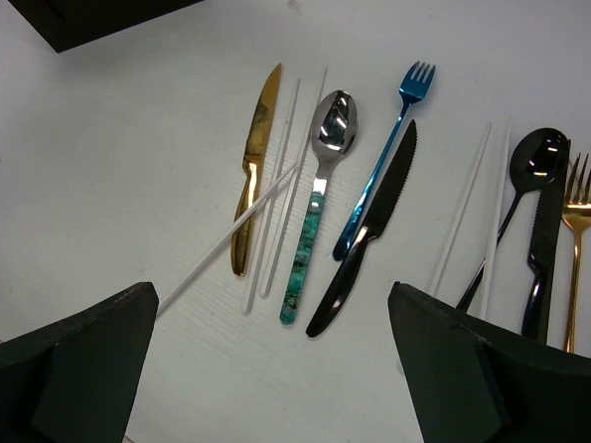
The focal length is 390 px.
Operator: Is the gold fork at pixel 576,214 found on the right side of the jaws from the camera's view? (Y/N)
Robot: Y.
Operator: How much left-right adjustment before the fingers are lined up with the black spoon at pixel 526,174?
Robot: Maybe 0.210 m right.
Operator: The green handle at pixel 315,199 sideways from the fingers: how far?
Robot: 0.038 m right or so.
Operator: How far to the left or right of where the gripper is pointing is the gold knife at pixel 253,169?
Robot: Should be 0.016 m left.
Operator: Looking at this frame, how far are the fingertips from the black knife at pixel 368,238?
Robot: It measures 0.201 m.
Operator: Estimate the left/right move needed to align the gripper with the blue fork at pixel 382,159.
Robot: 0.098 m right to line up with the blue fork at pixel 382,159.
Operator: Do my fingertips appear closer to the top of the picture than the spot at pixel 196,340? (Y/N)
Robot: Y.
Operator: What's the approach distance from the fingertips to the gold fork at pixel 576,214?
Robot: Approximately 0.140 m.
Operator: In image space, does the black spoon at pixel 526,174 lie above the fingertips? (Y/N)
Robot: Y.
